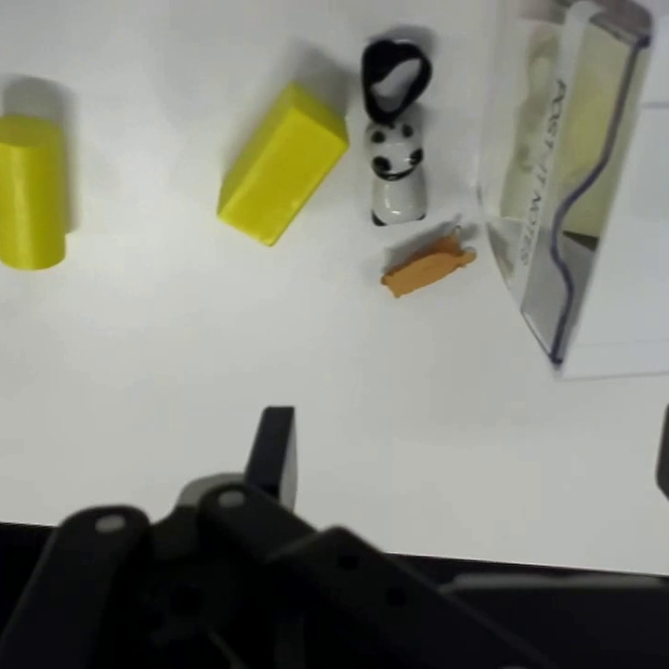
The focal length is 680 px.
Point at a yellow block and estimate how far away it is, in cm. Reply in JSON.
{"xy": [295, 147], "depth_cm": 28.2}
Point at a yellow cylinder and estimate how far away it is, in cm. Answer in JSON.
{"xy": [23, 137], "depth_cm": 27.7}
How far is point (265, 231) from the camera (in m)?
0.31
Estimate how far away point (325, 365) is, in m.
0.41
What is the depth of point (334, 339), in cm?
39.3
